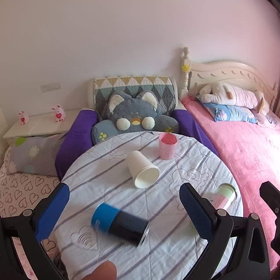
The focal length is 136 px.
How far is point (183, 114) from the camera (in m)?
0.96
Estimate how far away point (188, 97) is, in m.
1.18
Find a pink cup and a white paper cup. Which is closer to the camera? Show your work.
Pink cup: at (168, 145), depth ≈ 39.9 cm
White paper cup: at (141, 168), depth ≈ 32.9 cm
Depths: 32.9 < 39.9
Closer to the camera: white paper cup
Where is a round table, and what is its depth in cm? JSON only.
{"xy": [170, 253], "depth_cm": 21.4}
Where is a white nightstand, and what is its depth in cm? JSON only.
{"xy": [43, 125], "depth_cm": 118.8}
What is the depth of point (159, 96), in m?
1.04
